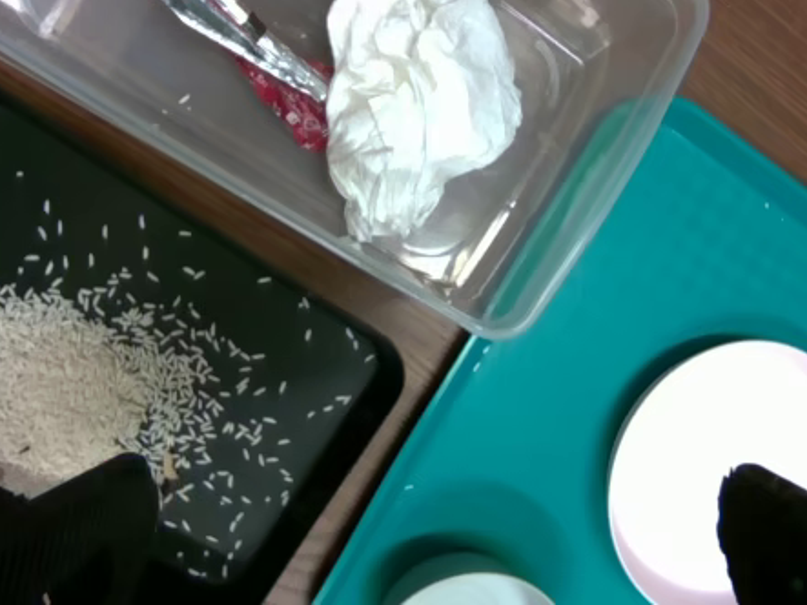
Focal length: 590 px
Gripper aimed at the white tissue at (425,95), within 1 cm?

no

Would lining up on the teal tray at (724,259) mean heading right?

yes

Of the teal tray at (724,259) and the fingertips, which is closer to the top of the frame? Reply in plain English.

The teal tray at (724,259) is nearer the top of the frame than the fingertips.

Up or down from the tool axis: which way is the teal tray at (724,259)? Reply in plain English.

To aim directly at the teal tray at (724,259), the end effector must shift, in its own frame, down.

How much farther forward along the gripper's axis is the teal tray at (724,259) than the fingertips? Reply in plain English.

The fingertips would draw level with the teal tray at (724,259) after a forward move of 28.2 cm.

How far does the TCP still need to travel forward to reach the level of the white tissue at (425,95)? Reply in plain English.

The axial distance from the jaws to the white tissue at (425,95) is 23.4 cm.

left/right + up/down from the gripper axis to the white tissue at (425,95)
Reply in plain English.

In gripper coordinates, pointing the fingers straight at the white tissue at (425,95) calls for a shift of 0.8 cm to the left and 2.5 cm up.

